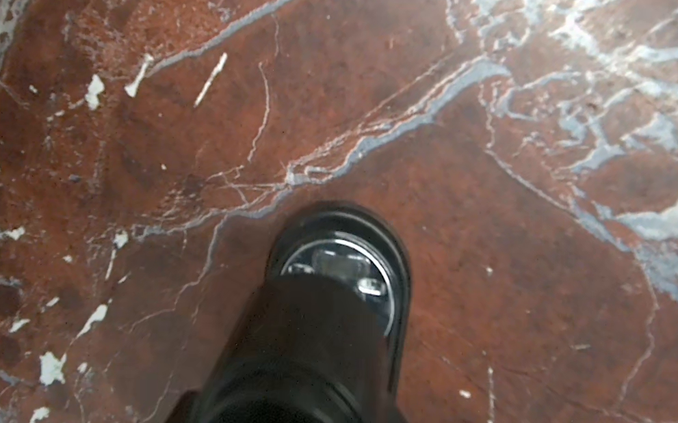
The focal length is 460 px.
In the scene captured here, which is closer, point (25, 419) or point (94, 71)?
point (94, 71)

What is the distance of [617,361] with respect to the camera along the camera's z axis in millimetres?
122

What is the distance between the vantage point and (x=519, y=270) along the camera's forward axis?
0.394 ft

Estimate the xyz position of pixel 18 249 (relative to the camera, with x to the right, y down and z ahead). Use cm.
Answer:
(-9.9, 1.1, 13.4)

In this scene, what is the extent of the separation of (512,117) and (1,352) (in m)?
0.16

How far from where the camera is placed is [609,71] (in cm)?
11.0

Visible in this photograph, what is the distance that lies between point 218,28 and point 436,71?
5.7 cm

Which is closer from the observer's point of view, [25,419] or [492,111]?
[492,111]

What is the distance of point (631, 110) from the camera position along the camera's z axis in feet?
0.36

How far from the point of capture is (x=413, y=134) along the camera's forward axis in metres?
0.12

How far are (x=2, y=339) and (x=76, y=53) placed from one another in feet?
0.29

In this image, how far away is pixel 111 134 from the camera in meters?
0.12

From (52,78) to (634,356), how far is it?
0.17 metres

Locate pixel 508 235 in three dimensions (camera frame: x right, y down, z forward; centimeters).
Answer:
(4.0, 0.5, 11.9)

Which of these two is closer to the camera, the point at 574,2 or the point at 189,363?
the point at 574,2

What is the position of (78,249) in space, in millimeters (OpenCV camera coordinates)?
(-78, 11, 132)

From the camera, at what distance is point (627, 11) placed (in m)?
0.11

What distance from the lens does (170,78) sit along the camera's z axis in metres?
0.12

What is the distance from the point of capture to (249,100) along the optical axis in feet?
0.39

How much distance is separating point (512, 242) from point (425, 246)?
2.0 cm
